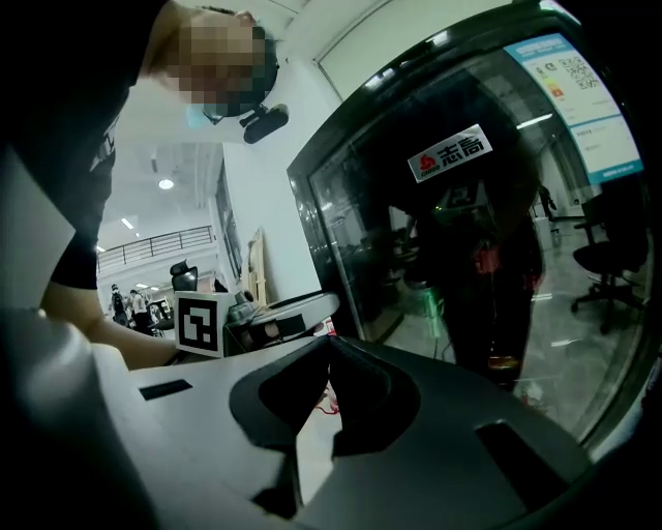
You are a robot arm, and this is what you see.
Do you think the spot at x=193, y=222 or the spot at x=276, y=226 is closer to the camera?
spot at x=276, y=226
Give the 3D distance separating the spot at x=277, y=245 and the spot at x=274, y=297. Give it in meters. Number only.
0.66
does the camera sit more than 0.9 meters from the spot at x=229, y=170
yes
what depth is the spot at x=206, y=245 at
Give it in meters. Number only.
4.34
